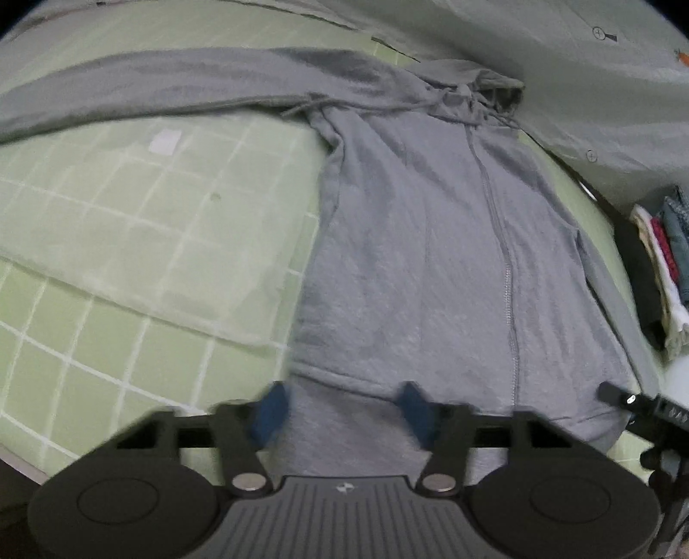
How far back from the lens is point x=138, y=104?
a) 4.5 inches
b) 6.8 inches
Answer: b) 6.8 inches
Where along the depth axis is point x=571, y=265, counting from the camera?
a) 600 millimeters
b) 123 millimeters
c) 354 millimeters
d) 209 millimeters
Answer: c) 354 millimeters
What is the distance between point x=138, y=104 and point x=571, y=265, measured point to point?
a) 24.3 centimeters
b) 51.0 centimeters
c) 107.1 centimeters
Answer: b) 51.0 centimeters
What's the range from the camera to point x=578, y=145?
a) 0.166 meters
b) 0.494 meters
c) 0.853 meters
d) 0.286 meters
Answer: b) 0.494 meters
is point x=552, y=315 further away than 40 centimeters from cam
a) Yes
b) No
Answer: b) No
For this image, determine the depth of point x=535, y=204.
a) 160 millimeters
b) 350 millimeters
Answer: b) 350 millimeters
